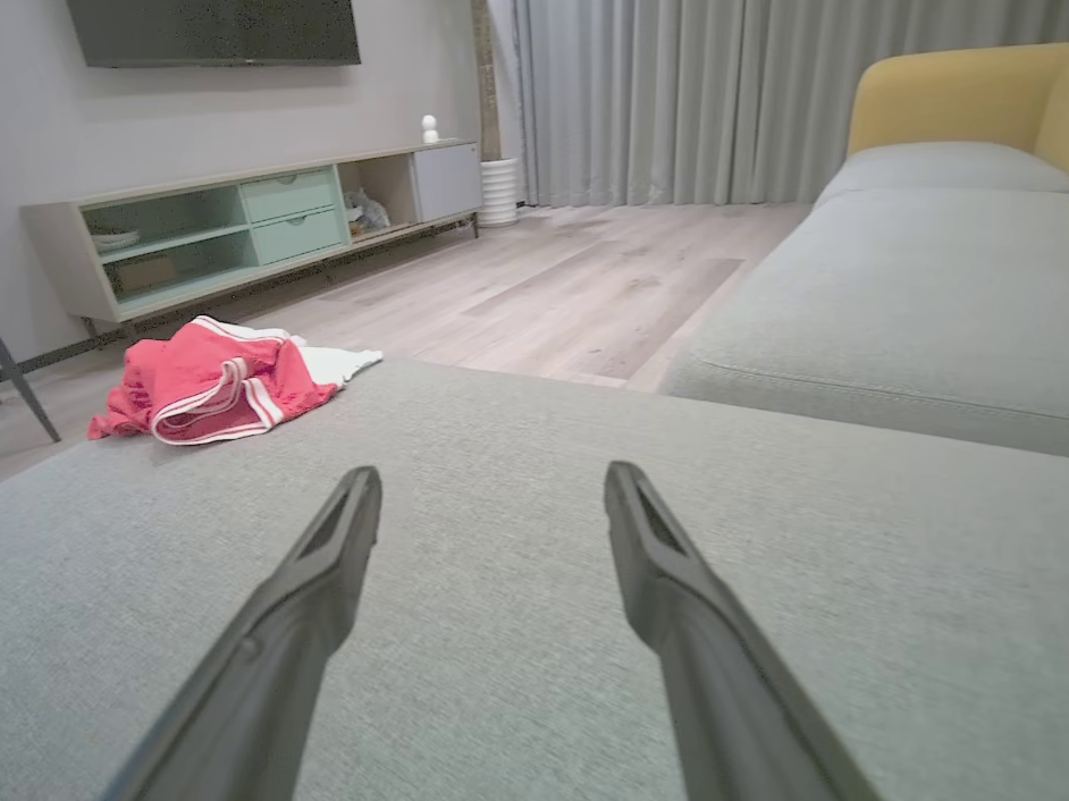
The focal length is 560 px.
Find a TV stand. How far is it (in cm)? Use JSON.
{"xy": [219, 232], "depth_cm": 196.0}
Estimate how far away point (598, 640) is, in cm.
21.4
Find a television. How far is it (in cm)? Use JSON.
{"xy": [149, 25], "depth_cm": 181.9}
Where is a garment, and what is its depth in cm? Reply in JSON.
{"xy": [215, 385], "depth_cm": 43.1}
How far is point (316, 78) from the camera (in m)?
2.445
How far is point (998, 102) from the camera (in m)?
1.881
